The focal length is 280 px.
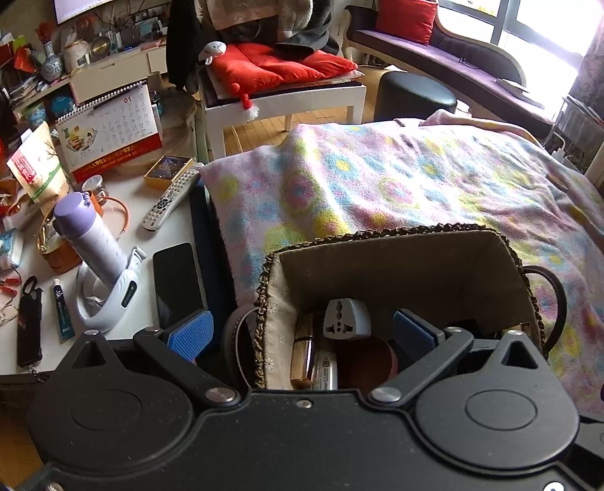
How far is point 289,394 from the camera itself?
62mm

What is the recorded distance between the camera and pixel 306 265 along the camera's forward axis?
248mm

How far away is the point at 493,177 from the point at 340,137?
0.347m

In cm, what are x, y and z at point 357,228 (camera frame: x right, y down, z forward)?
(6.9, -2.4, 36.9)

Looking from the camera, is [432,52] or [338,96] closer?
[338,96]

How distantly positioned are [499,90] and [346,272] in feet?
4.665

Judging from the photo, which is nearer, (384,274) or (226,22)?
(384,274)

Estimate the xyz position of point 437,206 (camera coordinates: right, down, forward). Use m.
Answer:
(0.217, -0.065, 0.424)

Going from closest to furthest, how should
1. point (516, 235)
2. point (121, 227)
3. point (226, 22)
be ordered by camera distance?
point (516, 235) < point (121, 227) < point (226, 22)

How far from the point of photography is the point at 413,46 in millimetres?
1333

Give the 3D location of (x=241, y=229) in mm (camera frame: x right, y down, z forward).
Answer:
(-91, -24, 396)

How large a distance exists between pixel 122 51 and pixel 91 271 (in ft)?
7.723

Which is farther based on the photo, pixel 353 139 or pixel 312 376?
pixel 353 139

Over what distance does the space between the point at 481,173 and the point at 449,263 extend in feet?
1.288

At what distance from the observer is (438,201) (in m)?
0.436

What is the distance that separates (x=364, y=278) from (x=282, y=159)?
0.907 feet

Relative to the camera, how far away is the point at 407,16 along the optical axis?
1350 millimetres

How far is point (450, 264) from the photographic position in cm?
25.3

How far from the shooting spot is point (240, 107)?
22.69 inches

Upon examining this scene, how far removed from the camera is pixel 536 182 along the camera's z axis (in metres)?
0.480

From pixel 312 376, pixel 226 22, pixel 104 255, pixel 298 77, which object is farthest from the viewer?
pixel 226 22

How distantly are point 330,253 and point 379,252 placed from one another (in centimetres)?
4.5

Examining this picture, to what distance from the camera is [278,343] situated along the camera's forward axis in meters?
0.213
